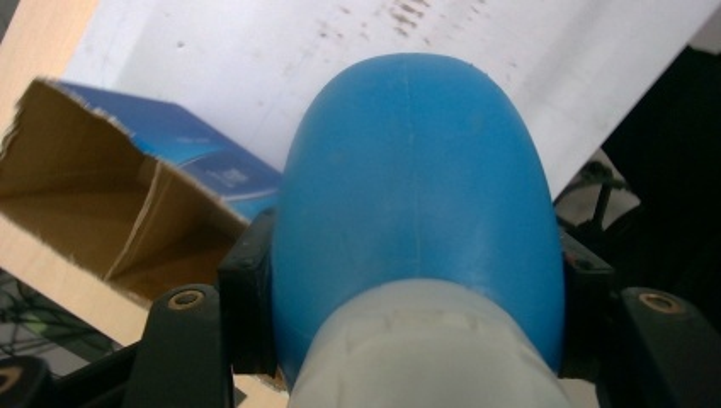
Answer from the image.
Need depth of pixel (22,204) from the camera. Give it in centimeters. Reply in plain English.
The camera sees pixel (22,204) at a depth of 26.0 centimetres.
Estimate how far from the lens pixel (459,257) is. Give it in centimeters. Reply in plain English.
The distance from the camera to pixel (459,257) is 6.6 centimetres.
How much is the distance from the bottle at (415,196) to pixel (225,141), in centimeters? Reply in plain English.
A straight line from the bottle at (415,196) to pixel (225,141) would be 33.3 centimetres long.
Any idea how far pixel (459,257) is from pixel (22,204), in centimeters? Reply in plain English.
The estimated distance from pixel (22,204) to pixel (459,257) is 32.2 centimetres.
